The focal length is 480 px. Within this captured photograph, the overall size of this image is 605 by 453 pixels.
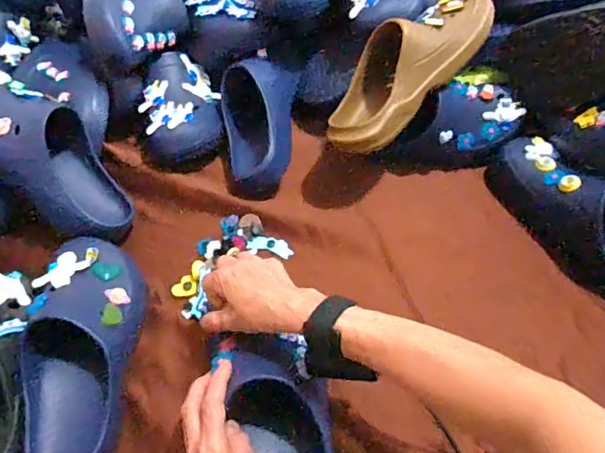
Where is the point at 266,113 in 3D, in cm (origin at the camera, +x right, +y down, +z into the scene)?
(-5.0, -15.8, 67.2)

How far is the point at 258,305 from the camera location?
438 millimetres

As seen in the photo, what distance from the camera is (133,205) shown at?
0.650m

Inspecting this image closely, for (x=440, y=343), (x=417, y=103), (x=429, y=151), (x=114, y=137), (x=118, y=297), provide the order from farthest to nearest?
1. (x=114, y=137)
2. (x=429, y=151)
3. (x=417, y=103)
4. (x=118, y=297)
5. (x=440, y=343)

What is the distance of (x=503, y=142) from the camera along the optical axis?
68.2 cm

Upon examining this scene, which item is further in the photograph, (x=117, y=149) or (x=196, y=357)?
(x=117, y=149)

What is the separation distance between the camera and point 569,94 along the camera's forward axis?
0.624 m

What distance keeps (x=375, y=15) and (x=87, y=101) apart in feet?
1.375

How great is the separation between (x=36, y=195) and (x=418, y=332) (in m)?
0.495

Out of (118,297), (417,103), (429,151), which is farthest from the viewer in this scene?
(429,151)

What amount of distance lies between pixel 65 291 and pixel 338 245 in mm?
336

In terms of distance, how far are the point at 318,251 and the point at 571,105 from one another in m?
0.381

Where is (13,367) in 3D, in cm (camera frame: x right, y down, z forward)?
(-29.4, 14.3, 48.3)

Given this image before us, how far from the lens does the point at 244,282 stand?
459 millimetres

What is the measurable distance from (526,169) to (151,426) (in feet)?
1.847

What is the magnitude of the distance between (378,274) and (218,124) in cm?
32.0

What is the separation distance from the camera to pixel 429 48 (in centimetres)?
61.0

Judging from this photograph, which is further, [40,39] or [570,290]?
[40,39]

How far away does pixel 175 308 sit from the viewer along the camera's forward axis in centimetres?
58.9

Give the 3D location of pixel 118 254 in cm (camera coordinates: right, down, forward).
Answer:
(-22.9, 3.5, 59.2)

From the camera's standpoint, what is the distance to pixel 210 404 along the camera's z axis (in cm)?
43.0

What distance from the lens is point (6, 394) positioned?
0.474 metres

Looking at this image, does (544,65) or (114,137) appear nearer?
(544,65)
